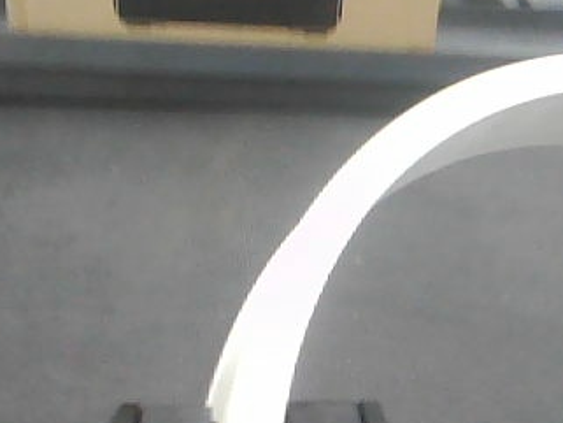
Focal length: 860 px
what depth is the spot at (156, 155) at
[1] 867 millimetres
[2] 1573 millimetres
1
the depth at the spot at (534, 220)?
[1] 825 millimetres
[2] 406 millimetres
1
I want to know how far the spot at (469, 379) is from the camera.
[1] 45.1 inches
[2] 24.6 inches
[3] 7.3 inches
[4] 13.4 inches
2
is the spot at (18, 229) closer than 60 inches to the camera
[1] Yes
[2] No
1
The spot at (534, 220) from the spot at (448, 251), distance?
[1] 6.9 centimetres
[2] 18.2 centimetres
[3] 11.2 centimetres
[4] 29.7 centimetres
3
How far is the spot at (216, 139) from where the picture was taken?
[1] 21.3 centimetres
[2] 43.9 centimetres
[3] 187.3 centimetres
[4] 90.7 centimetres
4
